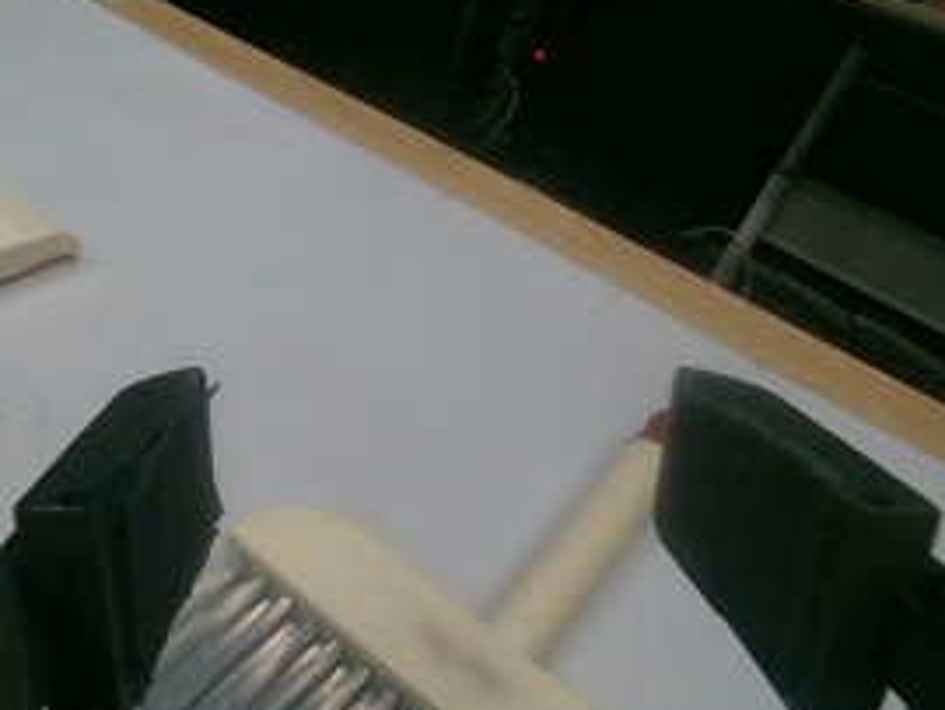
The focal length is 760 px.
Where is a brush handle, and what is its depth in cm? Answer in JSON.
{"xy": [544, 599], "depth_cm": 23.5}
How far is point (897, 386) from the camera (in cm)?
43.4
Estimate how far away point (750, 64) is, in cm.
149.9
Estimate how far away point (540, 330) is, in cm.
37.0
